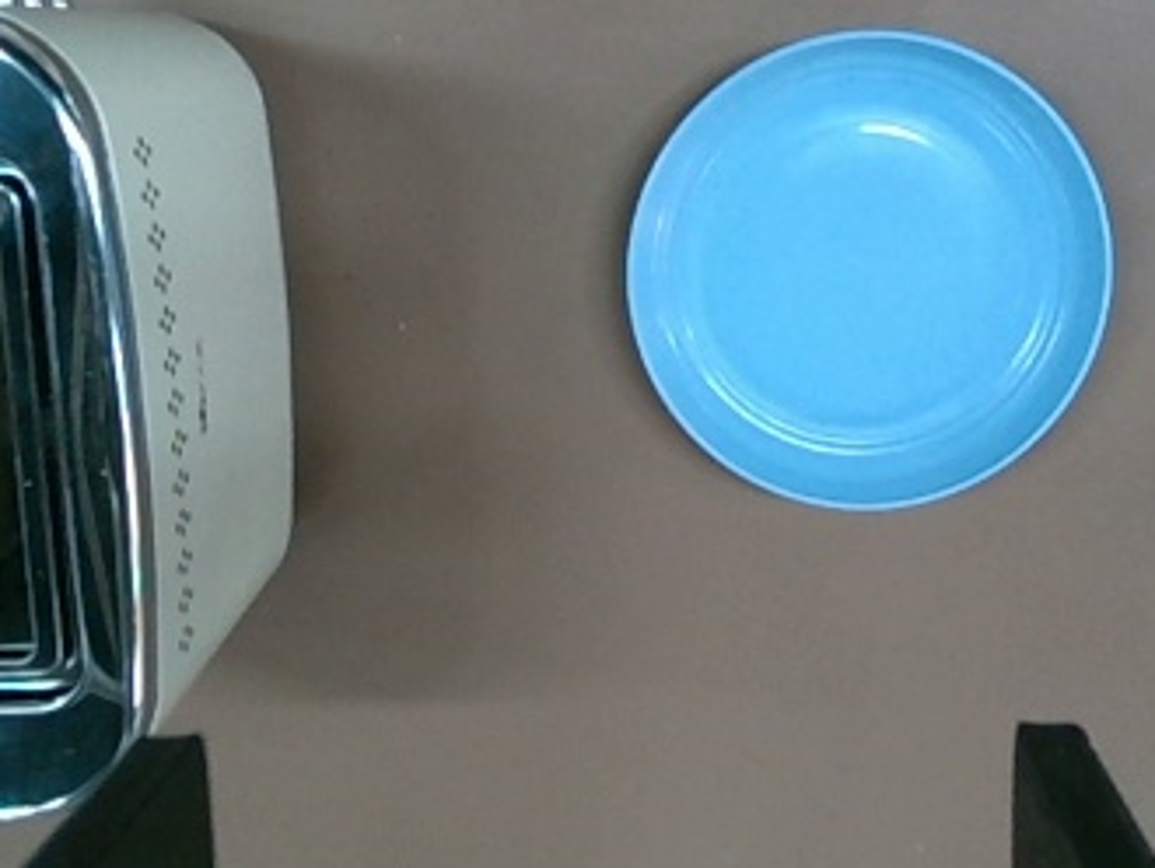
(1) What horizontal direction, left or right, takes the blue plate at (873, 264) to the toaster at (22, 187) in this picture?
Solution: Left.
(2) Does the blue plate at (873, 264) come in wider than 4 inches?
Solution: Yep.
(3) With the blue plate at (873, 264) as the destination, does the toaster at (22, 187) travel closer to the camera or farther from the camera?
Solution: Farther.
